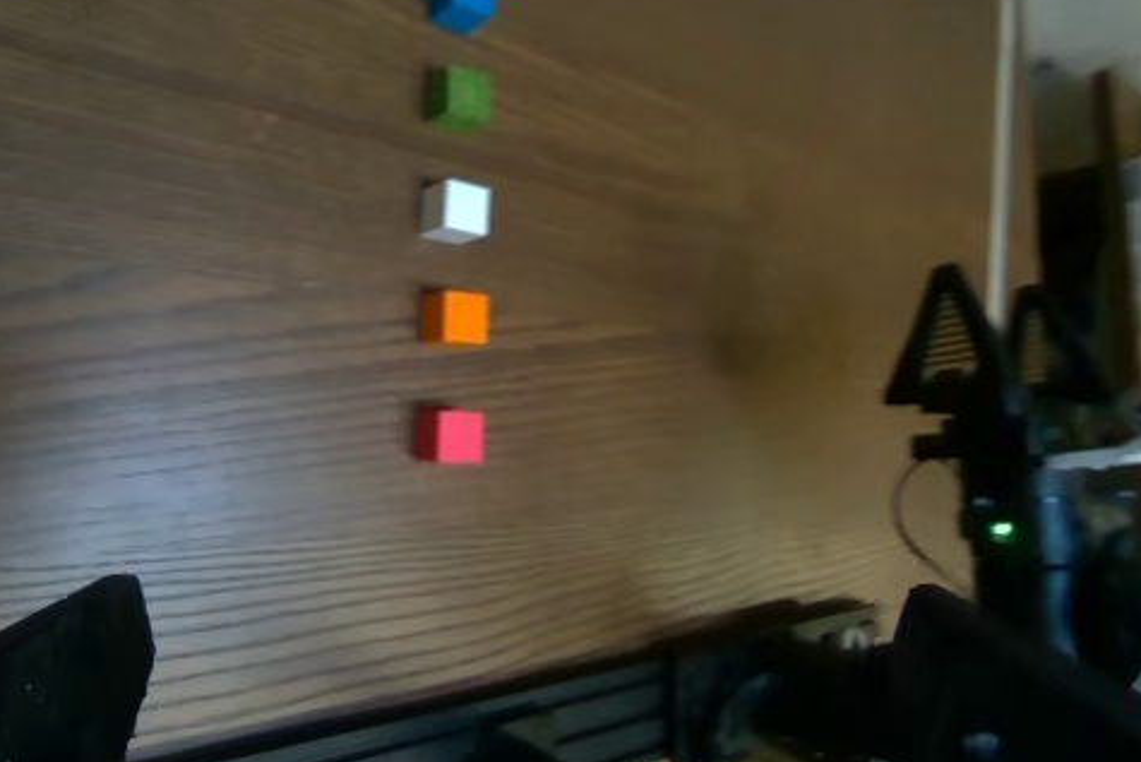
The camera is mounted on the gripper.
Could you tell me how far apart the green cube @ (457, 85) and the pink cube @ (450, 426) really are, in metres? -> approximately 0.181 metres
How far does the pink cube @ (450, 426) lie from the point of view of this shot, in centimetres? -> approximately 39.9 centimetres
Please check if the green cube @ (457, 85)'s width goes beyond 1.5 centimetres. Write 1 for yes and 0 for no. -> 1
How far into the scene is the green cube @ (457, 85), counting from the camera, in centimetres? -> approximately 41.5 centimetres
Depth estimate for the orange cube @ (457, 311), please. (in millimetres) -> approximately 406 millimetres
